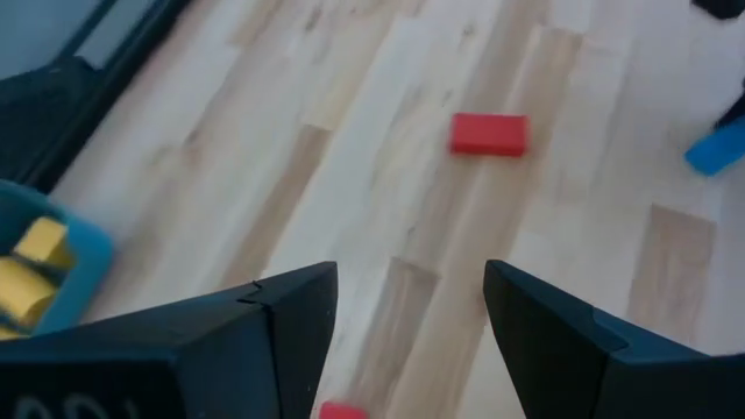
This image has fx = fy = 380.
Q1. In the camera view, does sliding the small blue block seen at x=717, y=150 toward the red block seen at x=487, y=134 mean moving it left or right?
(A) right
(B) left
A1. B

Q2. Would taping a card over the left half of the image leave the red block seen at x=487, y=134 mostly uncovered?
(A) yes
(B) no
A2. A

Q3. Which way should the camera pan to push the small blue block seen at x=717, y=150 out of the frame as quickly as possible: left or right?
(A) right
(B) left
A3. B

